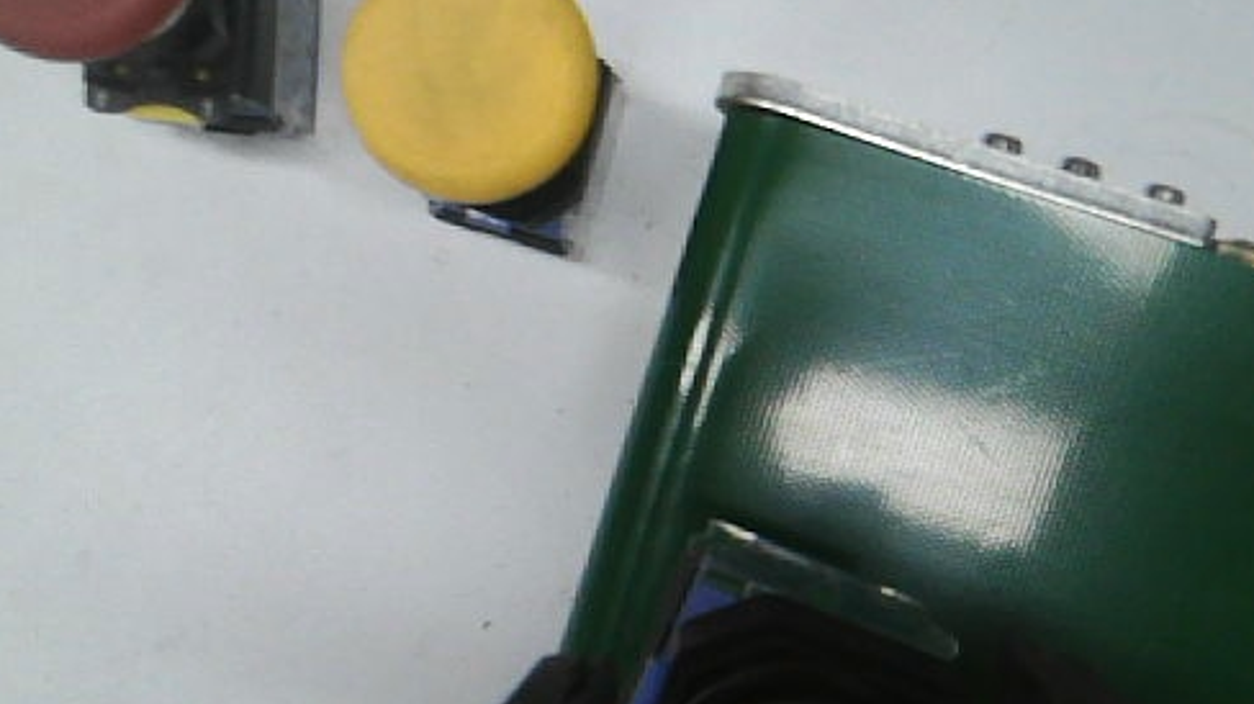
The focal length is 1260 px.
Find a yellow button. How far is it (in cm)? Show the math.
Pixel: (471, 65)
Opposite edges: (353, 112), (590, 34)
Size in the image = sqrt((590 - 353)**2 + (112 - 34)**2) = 250 px
Physical size ~ 3.7 cm
Distance = focal length * physical size / size in the image = 1260 * 3.7 / 250 = 18.6 cm
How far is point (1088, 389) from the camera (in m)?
0.201
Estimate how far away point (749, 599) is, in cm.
14.7
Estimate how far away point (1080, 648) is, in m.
0.204
